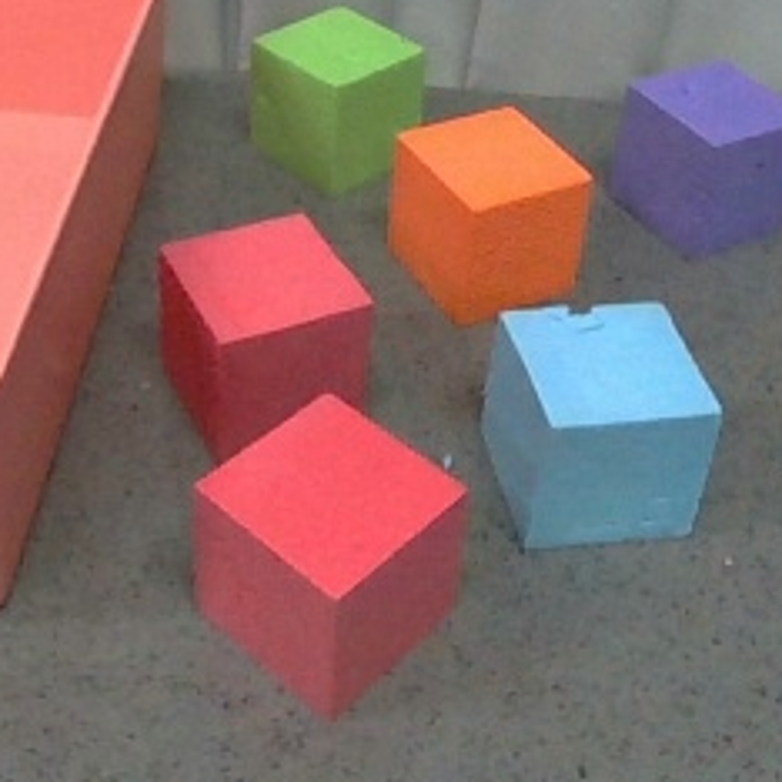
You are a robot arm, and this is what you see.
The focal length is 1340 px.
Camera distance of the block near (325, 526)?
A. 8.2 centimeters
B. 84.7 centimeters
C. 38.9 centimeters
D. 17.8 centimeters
C
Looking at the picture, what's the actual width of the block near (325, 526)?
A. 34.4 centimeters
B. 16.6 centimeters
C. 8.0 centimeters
C
